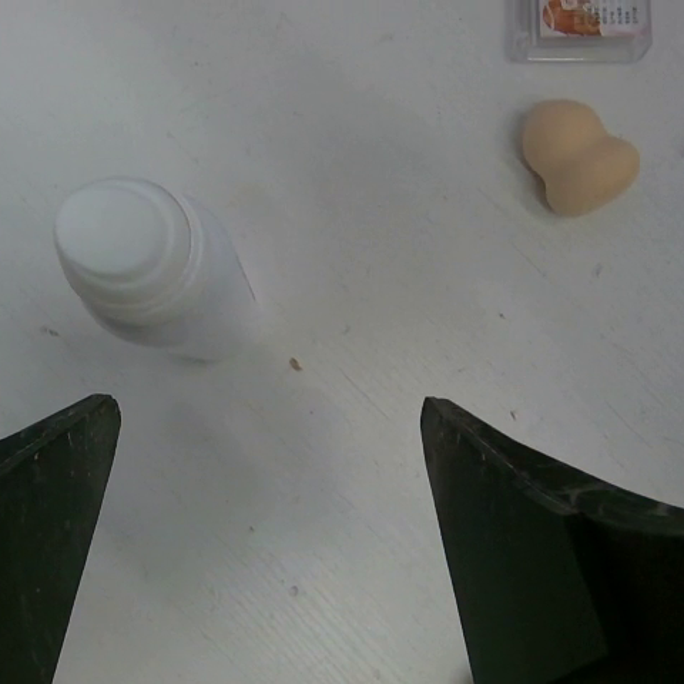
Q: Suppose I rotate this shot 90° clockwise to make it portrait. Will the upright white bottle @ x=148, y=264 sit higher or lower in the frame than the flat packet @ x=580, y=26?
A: higher
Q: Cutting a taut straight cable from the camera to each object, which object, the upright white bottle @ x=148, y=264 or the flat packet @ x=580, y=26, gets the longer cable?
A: the flat packet
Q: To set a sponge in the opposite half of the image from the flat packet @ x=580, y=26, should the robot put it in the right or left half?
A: left
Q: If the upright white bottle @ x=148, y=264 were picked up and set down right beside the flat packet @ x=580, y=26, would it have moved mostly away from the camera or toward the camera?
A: away from the camera
